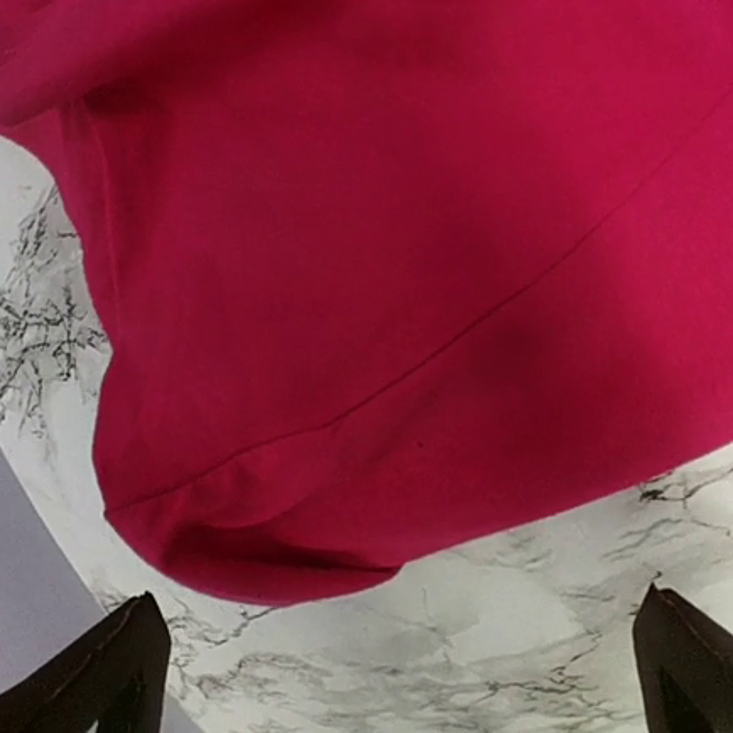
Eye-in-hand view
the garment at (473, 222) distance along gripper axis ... 5.5 cm
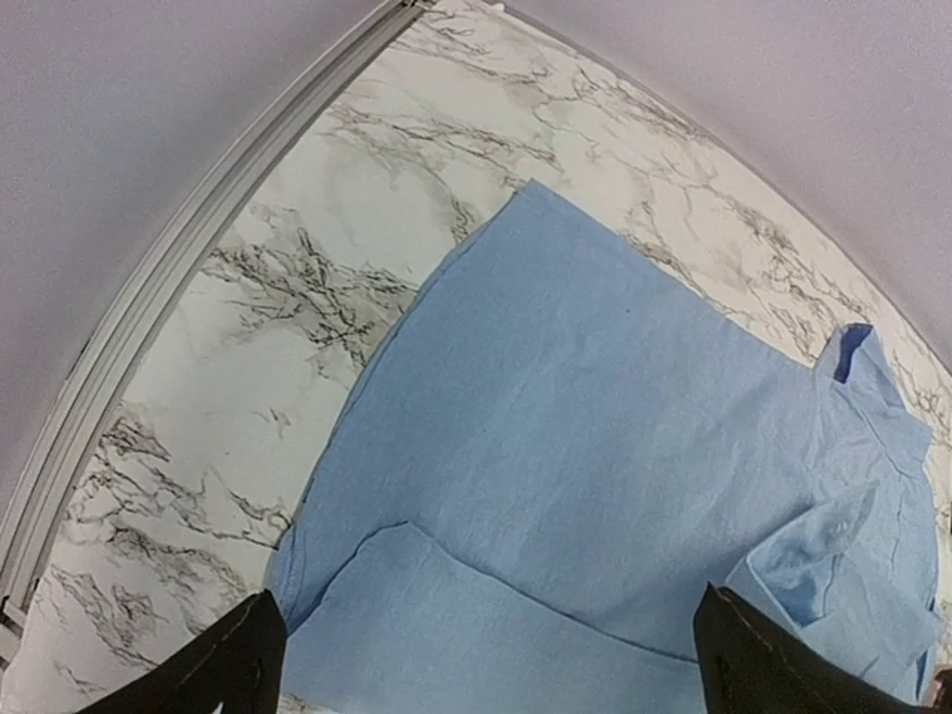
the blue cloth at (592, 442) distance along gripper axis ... 19.5 cm
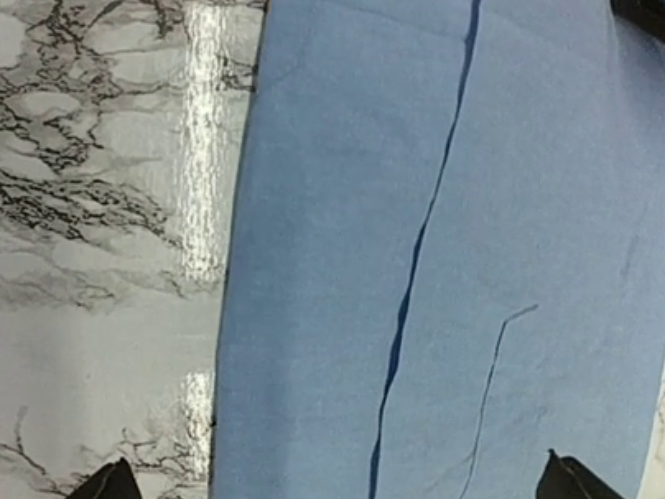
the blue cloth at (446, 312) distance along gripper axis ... 13.2 cm
